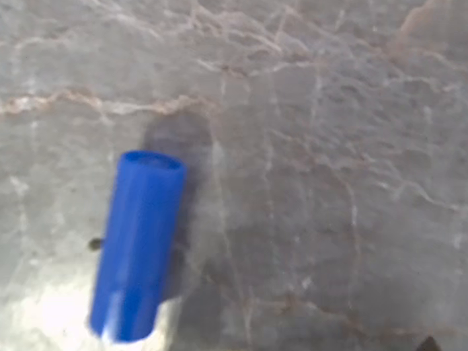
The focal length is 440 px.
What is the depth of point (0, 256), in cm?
9.9
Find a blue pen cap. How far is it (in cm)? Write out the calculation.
Location: (150, 173)
Endpoints: (103, 241), (169, 253)
Apparent size = sqrt((169 - 103)**2 + (253 - 241)**2) = 67 px
True size ~ 1.3 cm
Depth = focal length * true size / apparent size = 440 * 1.3 / 67 = 8.5 cm
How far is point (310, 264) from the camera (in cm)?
9.8
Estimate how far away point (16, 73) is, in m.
0.094
